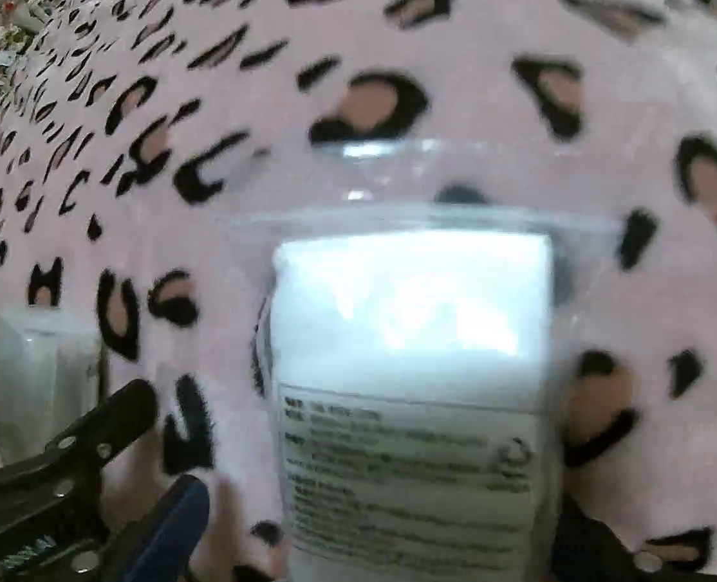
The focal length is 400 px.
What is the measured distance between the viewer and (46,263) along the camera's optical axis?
0.207 metres

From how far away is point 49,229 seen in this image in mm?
215

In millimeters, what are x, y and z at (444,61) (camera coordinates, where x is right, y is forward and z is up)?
(32, 135, 93)

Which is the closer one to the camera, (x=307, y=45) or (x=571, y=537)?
(x=571, y=537)

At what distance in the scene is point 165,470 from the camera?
0.456 ft

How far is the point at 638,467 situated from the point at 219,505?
0.486ft

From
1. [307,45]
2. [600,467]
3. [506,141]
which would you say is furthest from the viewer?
[307,45]

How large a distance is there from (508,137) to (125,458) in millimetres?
204

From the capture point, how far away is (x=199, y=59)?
0.195m

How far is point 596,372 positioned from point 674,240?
53 mm

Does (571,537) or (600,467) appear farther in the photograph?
(600,467)

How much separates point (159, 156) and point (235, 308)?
10.4 cm

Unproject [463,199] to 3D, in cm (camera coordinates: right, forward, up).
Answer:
(3.3, 12.3, 3.0)

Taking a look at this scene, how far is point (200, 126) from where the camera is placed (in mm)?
174

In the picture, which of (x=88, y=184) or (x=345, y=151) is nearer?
(x=345, y=151)

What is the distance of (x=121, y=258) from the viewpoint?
17.5 cm

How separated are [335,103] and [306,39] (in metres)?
0.054

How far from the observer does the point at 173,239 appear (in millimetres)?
165

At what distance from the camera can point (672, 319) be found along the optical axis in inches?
3.71

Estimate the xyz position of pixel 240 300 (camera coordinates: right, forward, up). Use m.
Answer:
(-0.045, 0.146, -0.003)

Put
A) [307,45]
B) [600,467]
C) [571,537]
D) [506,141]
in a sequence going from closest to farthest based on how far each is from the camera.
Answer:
[571,537]
[600,467]
[506,141]
[307,45]

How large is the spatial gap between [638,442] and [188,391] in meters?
0.162

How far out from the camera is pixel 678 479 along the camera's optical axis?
8.2cm
